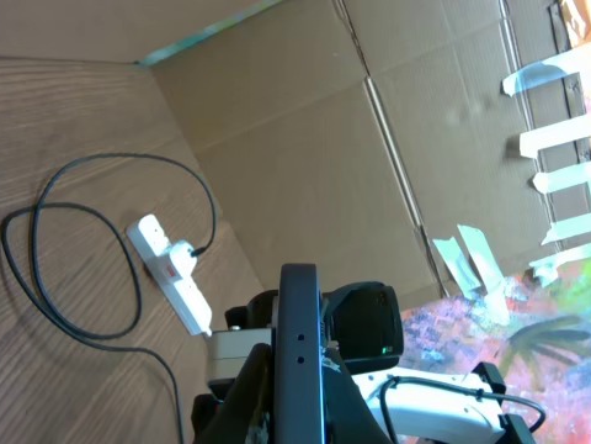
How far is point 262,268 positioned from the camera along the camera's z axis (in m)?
1.06

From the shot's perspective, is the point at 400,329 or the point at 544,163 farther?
the point at 544,163

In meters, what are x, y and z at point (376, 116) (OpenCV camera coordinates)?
(0.183, -0.239, 0.905)

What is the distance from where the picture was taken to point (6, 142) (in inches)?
17.68

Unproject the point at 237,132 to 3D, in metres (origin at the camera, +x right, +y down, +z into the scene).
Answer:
(-0.136, -0.208, 0.938)

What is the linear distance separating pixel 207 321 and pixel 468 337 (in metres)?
0.79

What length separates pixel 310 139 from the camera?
0.93 m

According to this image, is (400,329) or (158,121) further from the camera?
(158,121)

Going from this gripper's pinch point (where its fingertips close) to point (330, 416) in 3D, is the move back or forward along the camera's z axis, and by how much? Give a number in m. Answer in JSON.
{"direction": "back", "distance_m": 0.032}

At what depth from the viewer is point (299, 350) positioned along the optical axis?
0.07 m

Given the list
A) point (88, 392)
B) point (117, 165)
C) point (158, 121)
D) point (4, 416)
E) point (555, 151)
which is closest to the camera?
point (4, 416)

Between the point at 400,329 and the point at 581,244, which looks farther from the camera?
the point at 581,244

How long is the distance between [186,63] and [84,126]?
0.37 meters

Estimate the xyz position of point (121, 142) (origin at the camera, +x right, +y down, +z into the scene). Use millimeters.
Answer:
(-293, -134, 676)

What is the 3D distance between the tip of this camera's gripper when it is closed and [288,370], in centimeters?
2.8

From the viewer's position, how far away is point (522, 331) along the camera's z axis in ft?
3.60

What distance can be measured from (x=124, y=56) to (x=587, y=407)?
1.54 m

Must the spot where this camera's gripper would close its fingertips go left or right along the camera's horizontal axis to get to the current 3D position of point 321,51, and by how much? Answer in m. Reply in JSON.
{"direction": "right", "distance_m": 0.057}

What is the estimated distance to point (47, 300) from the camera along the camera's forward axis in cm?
41.7

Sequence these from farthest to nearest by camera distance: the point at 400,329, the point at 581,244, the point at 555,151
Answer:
the point at 581,244, the point at 555,151, the point at 400,329

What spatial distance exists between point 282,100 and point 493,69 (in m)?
0.47

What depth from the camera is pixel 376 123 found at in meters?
0.91

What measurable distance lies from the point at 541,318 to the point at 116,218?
1091 mm

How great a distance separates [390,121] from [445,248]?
355 millimetres

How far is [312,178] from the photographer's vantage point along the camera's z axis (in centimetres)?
96.4

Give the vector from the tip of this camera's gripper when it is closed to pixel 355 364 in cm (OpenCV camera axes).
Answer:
(4.5, 7.5, 21.0)

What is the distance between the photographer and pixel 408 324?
1.11 metres
